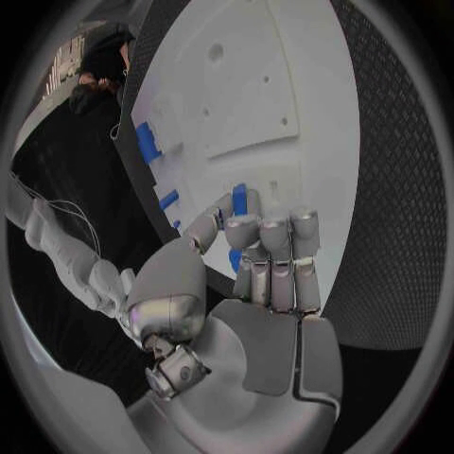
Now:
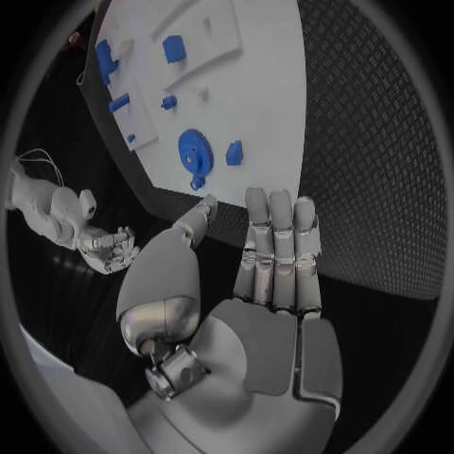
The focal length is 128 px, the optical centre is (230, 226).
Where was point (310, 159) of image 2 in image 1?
[338, 284]
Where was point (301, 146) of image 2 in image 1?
[333, 278]
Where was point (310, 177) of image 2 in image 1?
[337, 293]
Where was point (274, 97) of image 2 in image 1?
[320, 251]
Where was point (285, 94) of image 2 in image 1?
[329, 250]
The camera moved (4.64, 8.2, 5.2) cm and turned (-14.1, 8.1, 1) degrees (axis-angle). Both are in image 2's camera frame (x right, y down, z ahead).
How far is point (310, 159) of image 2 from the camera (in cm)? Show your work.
In image 1: (338, 284)
Lens distortion: too large to triangulate
Depth ≈ 11.1 cm
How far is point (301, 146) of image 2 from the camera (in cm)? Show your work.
In image 1: (333, 278)
Lens distortion: too large to triangulate
Depth ≈ 10.7 cm
